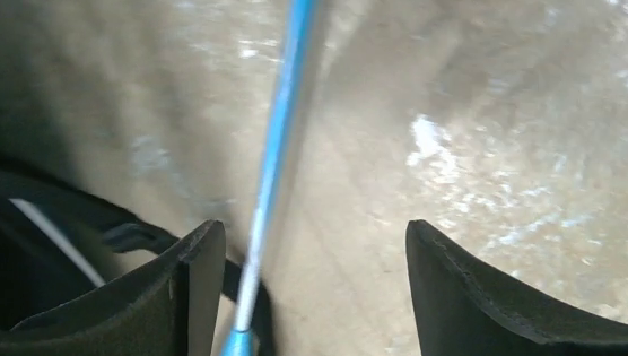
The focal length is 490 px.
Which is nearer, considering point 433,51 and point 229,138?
point 433,51

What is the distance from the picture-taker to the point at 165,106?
200 mm

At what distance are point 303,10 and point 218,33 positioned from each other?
34mm

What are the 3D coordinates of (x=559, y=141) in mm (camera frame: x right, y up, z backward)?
(79, 12, -156)

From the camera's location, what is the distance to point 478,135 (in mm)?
164

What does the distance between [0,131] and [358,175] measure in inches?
7.09

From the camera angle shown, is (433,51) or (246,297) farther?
(246,297)

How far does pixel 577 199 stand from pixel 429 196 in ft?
0.165

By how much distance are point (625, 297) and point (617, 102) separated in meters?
0.083

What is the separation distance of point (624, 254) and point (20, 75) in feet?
0.830

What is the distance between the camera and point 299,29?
0.161 m

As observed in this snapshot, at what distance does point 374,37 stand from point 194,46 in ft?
0.219

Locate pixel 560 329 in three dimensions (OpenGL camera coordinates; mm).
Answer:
(34, -21, -67)

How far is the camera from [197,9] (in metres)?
0.170

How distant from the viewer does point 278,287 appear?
9.55 inches

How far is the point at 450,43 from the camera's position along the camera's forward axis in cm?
15.0

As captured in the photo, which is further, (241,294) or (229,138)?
(241,294)

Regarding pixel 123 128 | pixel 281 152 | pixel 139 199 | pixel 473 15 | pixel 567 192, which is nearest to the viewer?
pixel 473 15

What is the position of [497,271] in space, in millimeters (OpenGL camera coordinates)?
(38, -19, -101)

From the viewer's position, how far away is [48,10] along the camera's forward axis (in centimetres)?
19.1

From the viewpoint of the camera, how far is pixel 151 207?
0.238 metres

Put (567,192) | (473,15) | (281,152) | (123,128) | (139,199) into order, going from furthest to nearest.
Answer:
(139,199), (123,128), (281,152), (567,192), (473,15)

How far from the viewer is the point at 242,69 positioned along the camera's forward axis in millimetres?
178
